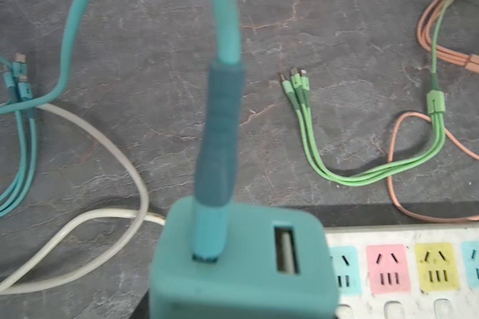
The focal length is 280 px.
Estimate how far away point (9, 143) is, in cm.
25.9
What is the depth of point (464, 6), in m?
0.336
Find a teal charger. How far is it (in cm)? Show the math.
Position in the image: (242, 312)
Endpoints: (150, 288), (337, 288)
Size in the image = 337 - 150 = 187 px
Actual size ≈ 3.9 cm
Distance from the camera = focal length * actual size / size in the image = 280 * 3.9 / 187 = 5.8 cm
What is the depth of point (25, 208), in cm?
24.7
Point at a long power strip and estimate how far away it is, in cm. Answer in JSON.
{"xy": [429, 281], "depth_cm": 22.8}
